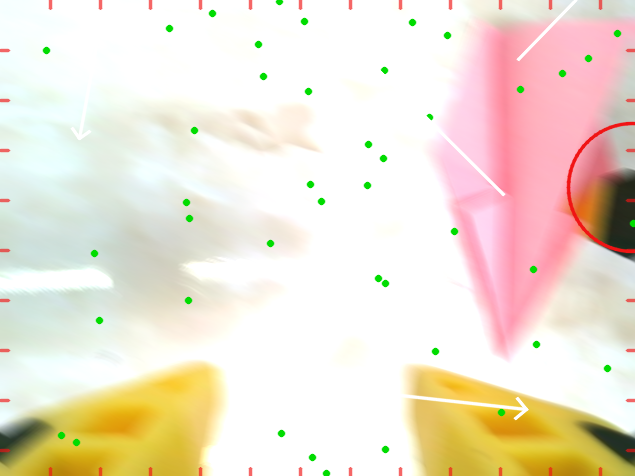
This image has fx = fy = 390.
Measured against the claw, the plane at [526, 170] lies right.
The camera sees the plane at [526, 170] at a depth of 0.228 metres.
